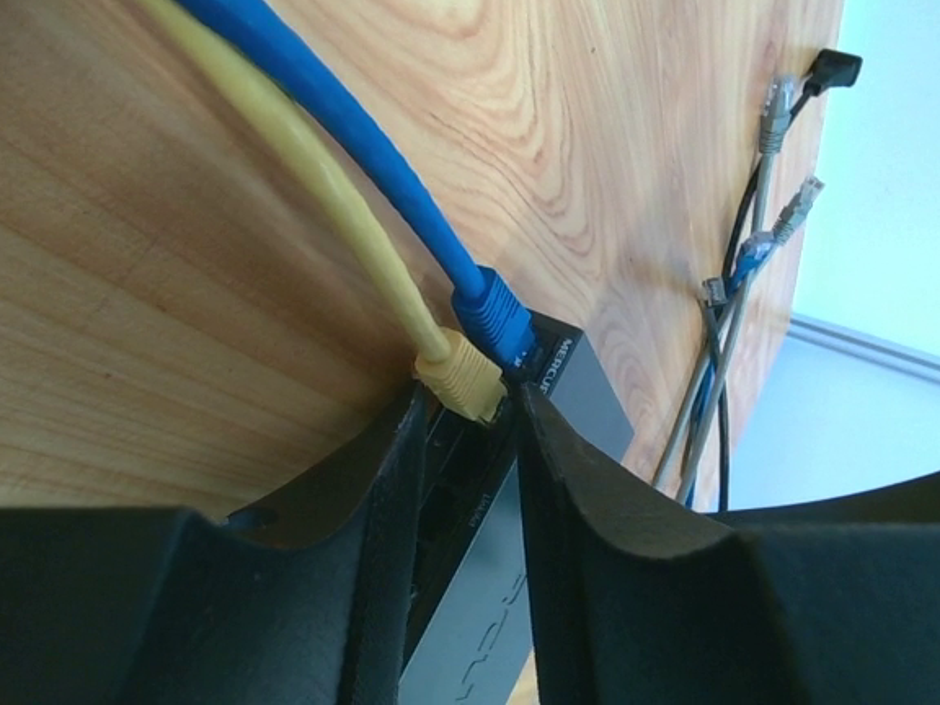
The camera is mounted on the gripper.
The yellow plug at (x=465, y=382) is located 16mm from the end effector's fingertips.
